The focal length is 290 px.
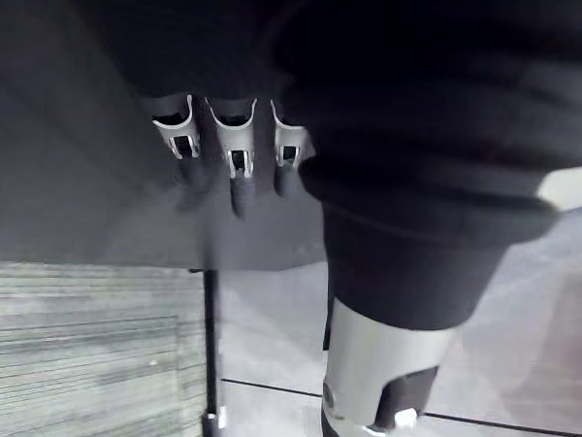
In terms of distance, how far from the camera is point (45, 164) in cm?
14.2

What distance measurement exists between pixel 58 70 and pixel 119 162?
0.06m

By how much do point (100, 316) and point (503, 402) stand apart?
25.08 inches

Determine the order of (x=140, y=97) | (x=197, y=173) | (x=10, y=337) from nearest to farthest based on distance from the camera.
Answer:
(x=140, y=97) < (x=197, y=173) < (x=10, y=337)

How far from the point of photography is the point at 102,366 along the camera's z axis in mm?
519

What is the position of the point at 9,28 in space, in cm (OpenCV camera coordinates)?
(-7.2, -4.8, 7.7)

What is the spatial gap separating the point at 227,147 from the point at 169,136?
1.01 inches

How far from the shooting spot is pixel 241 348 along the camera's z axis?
0.71 metres

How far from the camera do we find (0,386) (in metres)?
0.42

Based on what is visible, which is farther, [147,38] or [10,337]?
[10,337]

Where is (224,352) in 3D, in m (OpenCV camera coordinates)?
(-0.166, 0.336, 0.718)

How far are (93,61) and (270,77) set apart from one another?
0.176ft

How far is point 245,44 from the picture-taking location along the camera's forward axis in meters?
0.07

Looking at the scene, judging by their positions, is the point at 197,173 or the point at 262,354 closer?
the point at 197,173

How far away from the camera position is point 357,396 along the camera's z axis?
0.221 feet

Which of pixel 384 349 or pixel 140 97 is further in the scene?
pixel 140 97

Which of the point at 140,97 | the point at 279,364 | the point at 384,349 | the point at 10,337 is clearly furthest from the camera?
the point at 279,364

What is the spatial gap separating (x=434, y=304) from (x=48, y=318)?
624 mm

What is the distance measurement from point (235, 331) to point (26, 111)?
27.37 inches

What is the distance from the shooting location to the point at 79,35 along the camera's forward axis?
0.259 ft

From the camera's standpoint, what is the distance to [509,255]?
34.4 cm

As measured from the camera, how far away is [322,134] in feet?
0.21

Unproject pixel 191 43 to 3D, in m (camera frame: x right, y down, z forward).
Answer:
(-0.025, -0.043, 0.075)
